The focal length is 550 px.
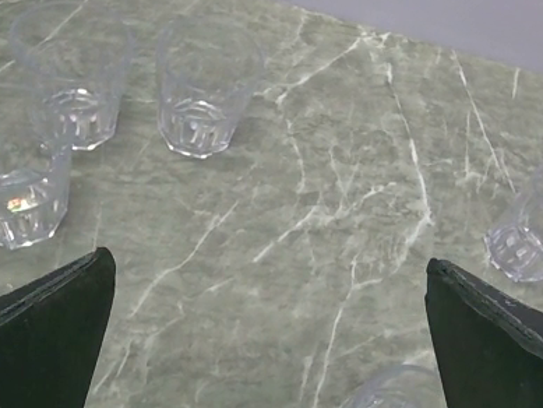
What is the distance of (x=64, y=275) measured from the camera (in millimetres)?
125

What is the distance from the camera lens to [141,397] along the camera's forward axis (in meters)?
0.360

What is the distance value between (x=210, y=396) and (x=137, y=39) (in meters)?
0.346

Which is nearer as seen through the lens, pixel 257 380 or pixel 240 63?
pixel 257 380

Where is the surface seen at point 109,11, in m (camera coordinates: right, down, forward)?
(-0.160, -0.190, 0.544)

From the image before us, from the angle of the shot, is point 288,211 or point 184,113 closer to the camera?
point 184,113

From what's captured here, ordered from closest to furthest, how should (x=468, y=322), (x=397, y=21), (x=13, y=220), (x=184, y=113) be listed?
(x=468, y=322) < (x=13, y=220) < (x=184, y=113) < (x=397, y=21)

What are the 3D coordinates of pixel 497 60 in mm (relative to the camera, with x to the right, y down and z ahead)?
(285, -180, 675)

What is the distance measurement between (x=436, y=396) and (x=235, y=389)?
155 mm

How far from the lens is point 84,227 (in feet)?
1.363

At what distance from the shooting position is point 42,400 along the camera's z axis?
11.0cm

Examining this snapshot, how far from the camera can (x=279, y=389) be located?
0.385 meters

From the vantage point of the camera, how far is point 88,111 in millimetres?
434

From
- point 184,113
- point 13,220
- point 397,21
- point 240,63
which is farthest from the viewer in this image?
point 397,21

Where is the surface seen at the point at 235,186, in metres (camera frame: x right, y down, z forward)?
(-0.031, -0.015, 0.470)

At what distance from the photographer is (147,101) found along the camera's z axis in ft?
1.632

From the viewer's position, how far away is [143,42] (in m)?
0.536

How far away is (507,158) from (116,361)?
0.442m

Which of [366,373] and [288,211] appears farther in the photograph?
[288,211]

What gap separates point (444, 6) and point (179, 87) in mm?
353

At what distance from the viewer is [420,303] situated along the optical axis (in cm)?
45.1

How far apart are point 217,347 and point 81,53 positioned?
286 millimetres

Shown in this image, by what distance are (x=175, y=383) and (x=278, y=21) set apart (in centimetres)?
40.7
